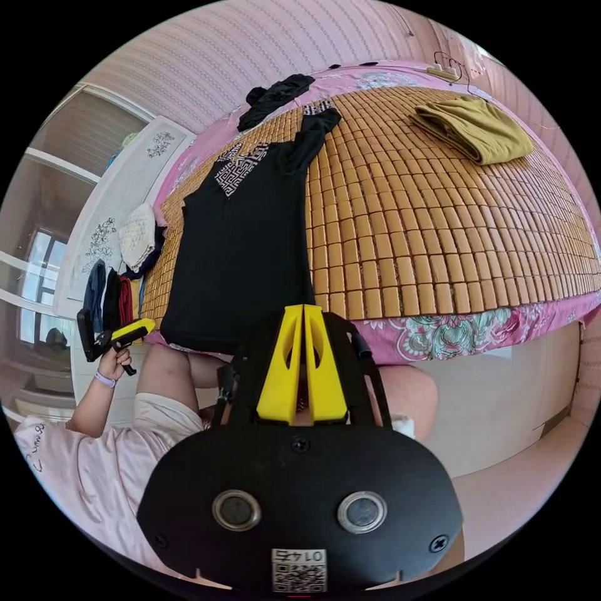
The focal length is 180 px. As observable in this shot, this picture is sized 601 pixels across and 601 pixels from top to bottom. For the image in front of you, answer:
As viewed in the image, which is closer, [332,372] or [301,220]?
[332,372]

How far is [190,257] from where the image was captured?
1.479ft

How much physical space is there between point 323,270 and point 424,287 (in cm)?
14.5

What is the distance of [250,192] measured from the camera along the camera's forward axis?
38.1cm

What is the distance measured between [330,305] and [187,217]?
574 millimetres

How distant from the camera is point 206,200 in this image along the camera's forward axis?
47.3cm

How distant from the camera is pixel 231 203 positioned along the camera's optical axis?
408 millimetres

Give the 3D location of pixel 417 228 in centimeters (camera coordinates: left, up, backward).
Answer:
(-17.1, 11.3, -20.5)

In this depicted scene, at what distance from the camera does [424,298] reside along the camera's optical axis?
191 mm

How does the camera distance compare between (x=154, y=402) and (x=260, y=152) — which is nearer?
(x=154, y=402)

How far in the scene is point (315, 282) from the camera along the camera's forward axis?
10.32 inches

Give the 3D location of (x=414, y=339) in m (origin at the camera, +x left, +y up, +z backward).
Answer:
(-0.153, -0.043, -0.201)

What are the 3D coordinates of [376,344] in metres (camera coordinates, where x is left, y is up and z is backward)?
(-0.107, -0.051, -0.223)

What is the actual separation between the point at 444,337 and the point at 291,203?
34.4 centimetres

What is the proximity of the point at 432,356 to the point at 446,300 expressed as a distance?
80 mm

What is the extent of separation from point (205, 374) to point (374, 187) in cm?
71.5

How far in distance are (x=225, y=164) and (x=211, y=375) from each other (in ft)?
2.593

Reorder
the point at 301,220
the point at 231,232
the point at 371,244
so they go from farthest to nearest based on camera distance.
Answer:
1. the point at 231,232
2. the point at 301,220
3. the point at 371,244

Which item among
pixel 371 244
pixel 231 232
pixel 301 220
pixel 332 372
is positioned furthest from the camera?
pixel 231 232

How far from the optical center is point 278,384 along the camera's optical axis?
6.9 centimetres

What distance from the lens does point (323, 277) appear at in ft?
0.846

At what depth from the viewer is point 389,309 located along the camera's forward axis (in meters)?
0.209
